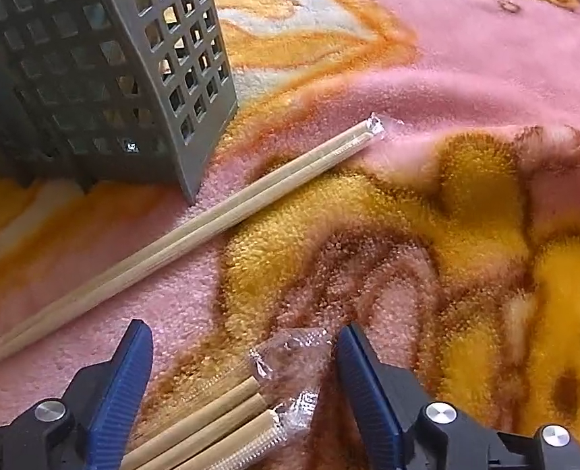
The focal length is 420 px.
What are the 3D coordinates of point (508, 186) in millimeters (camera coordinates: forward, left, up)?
(140, -83, 18)

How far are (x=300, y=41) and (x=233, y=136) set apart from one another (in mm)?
92

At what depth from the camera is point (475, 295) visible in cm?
12.5

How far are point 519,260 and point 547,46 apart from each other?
0.554ft

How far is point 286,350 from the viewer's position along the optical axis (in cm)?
12.4

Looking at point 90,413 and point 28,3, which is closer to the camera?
point 90,413

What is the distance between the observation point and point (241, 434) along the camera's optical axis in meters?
0.108

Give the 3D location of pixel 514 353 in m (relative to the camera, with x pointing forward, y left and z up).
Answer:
(0.112, -0.071, -0.037)

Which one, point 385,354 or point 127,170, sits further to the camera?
point 127,170

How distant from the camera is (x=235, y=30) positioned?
0.252 metres

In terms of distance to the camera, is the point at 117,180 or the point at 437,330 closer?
the point at 437,330

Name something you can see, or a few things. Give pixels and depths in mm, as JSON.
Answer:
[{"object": "blanket-covered counter", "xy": [553, 56], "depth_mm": 198}]

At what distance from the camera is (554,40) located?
0.686ft

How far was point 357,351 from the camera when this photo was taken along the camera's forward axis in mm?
105

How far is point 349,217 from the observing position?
0.145 meters

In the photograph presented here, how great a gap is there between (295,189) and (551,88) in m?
0.153

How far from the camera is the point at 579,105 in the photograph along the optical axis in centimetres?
17.0

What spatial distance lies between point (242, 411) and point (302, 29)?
0.223 meters
